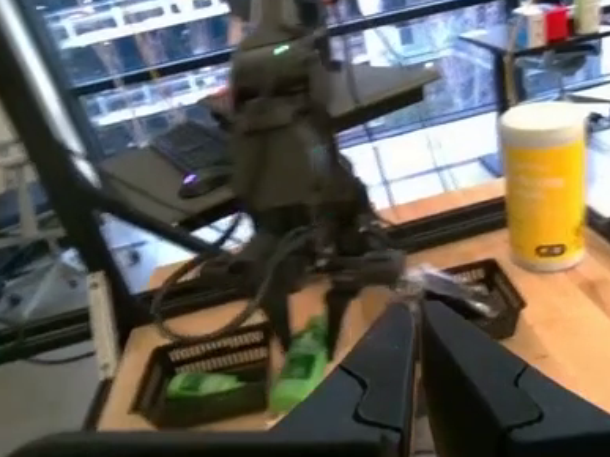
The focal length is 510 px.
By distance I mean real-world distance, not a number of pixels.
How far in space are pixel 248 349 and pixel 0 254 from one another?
3.019 meters

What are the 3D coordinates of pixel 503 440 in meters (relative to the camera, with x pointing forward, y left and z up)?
(0.056, -0.023, -0.024)

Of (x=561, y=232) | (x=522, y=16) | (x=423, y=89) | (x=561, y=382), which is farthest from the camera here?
(x=522, y=16)

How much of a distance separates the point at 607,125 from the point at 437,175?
1271 mm

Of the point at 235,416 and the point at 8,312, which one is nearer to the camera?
the point at 235,416

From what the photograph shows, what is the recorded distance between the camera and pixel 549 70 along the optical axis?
306.3cm

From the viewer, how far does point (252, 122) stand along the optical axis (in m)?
0.361

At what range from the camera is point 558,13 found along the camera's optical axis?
7.075 feet

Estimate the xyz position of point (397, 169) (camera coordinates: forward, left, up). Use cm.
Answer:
(336.4, -62.8, 39.4)

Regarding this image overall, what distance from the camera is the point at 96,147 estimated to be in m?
3.814

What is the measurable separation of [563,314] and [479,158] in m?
2.776

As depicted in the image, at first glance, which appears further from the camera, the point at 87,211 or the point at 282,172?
the point at 87,211

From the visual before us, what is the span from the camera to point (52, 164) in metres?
0.711

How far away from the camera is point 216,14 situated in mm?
3511

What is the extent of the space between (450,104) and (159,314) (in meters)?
3.390

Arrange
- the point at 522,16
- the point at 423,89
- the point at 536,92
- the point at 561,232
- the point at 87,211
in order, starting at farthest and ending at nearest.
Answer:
the point at 536,92 > the point at 522,16 > the point at 423,89 > the point at 87,211 > the point at 561,232

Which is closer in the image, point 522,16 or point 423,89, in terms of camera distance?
point 423,89

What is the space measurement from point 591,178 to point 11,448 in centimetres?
291.5

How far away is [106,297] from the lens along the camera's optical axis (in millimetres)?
785

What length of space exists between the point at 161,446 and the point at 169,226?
0.763m

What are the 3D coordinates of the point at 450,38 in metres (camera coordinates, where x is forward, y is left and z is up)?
(3.591, -1.052, 1.376)

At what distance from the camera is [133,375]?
72.1 cm

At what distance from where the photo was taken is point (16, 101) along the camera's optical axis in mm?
674
